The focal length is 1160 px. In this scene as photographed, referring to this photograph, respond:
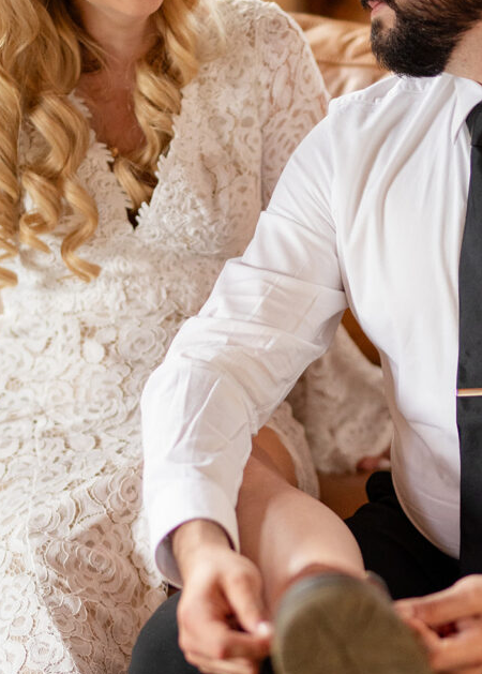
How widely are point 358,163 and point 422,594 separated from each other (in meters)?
0.54

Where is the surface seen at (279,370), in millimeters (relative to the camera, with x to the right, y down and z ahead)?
(48, 42, 1460)

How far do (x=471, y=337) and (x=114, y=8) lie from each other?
798mm

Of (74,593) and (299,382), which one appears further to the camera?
(299,382)

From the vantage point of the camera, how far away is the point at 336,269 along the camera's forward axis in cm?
150

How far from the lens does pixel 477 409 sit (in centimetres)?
130

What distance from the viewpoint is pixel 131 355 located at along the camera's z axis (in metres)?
1.76

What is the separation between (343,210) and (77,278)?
0.52 metres

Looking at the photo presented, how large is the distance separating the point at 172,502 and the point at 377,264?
390mm

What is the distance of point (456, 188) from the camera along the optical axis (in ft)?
4.49

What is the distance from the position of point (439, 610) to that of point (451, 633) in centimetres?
7

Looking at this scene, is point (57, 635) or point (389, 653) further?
point (57, 635)

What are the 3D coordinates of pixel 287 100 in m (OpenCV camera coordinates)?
(0.07, -0.37, 1.82)

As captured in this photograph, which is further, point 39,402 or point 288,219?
point 39,402

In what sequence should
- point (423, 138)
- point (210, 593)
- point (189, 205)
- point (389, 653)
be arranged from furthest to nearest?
point (189, 205), point (423, 138), point (210, 593), point (389, 653)

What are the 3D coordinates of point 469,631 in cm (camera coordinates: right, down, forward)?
(21, 27, 106)

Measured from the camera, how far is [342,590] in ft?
2.89

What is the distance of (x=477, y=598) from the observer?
108 centimetres

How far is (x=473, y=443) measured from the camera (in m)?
1.31

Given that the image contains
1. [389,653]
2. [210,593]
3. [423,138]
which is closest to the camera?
[389,653]

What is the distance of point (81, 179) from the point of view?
5.86ft

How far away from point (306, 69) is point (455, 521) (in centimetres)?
79

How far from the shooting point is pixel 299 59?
183 cm
